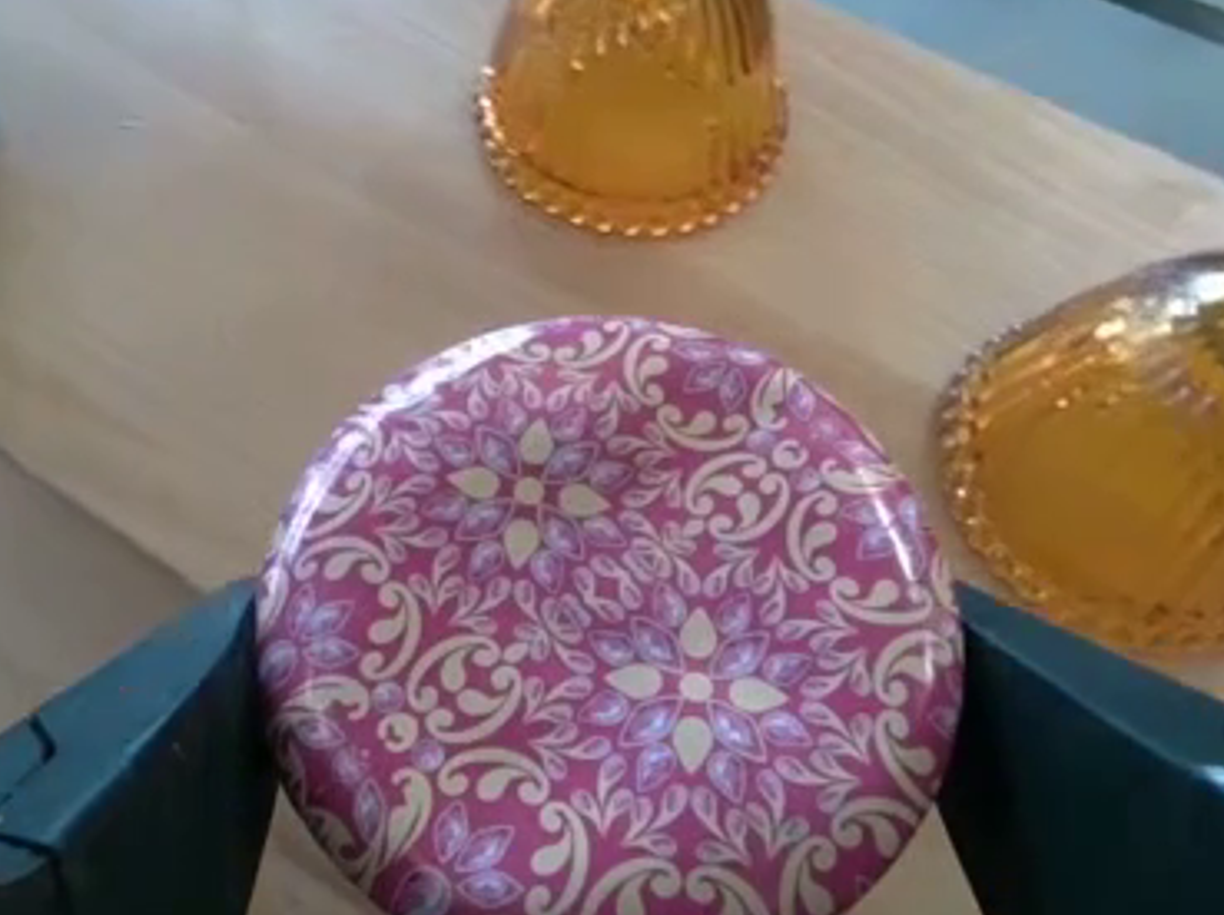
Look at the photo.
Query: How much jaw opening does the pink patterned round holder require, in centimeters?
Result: 5.7 centimetres
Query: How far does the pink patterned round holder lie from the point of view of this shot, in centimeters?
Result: 8.6 centimetres
